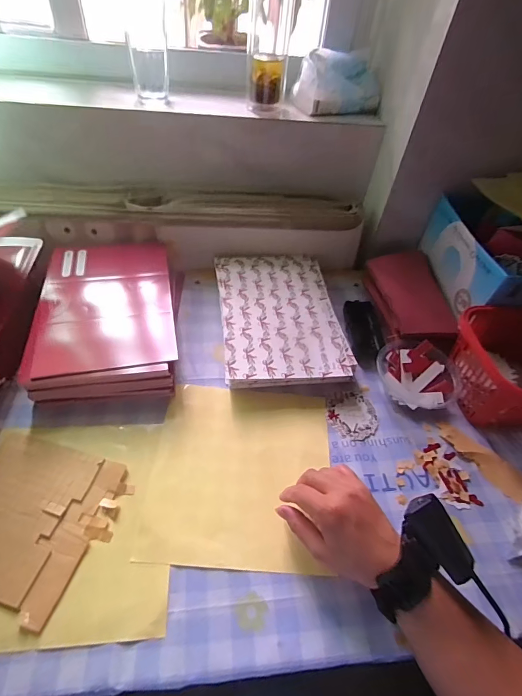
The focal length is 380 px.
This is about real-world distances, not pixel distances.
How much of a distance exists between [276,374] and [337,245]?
12.44 inches

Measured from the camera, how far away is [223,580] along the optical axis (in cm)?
38.0

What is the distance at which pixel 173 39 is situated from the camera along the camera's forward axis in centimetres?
84.7

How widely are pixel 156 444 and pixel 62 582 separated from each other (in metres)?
0.160

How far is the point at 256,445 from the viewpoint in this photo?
48.0 centimetres

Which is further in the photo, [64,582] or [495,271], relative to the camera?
[495,271]

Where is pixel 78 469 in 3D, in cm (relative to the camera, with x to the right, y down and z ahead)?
(-21.0, 14.0, 43.5)

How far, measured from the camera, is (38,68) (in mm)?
668

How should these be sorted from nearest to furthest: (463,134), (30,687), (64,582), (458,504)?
(30,687) < (64,582) < (458,504) < (463,134)

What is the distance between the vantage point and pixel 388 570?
0.333m

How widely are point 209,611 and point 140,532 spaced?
0.344ft

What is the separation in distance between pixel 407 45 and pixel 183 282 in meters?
0.500

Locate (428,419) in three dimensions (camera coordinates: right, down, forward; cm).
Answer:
(23.7, 10.1, 53.3)

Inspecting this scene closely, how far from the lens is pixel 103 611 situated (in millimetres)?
354

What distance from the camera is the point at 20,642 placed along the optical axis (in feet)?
1.094

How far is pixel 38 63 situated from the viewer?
2.180 feet

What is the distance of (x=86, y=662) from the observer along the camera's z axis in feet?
1.082

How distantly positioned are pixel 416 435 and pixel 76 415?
45.0 centimetres

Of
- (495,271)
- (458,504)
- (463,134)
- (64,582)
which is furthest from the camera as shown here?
(463,134)

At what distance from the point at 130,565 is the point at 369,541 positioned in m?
0.237

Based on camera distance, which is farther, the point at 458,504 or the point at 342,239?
the point at 342,239

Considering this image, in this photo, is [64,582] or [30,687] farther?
[64,582]

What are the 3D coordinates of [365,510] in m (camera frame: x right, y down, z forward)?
(0.098, 0.153, 0.355)
